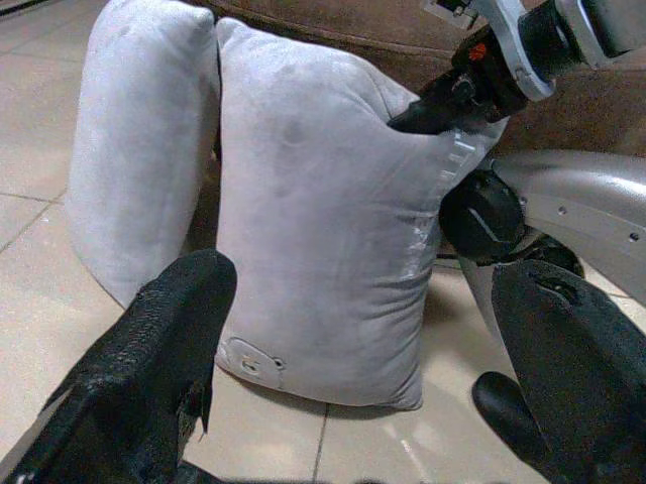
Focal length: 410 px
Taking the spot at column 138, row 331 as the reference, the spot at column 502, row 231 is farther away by 11.8 inches.
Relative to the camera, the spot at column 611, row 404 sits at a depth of 2.6 inches.
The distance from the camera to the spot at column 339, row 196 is 14.4 inches.
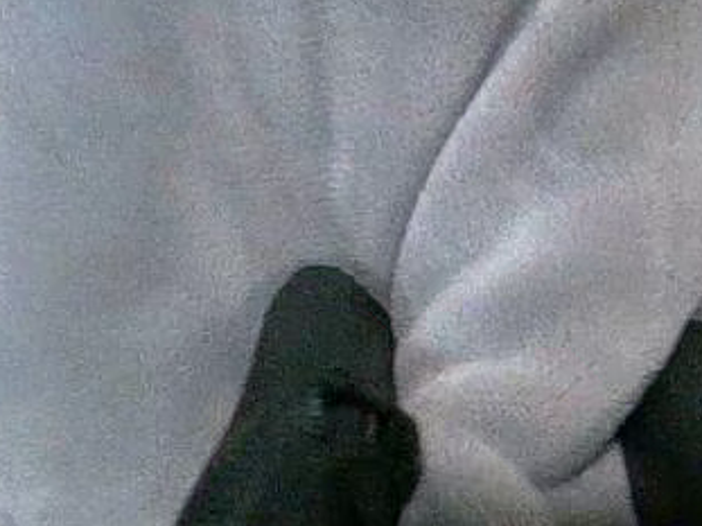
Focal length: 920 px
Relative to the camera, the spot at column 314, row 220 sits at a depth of 3.8 inches.
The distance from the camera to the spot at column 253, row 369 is 3.4 inches.
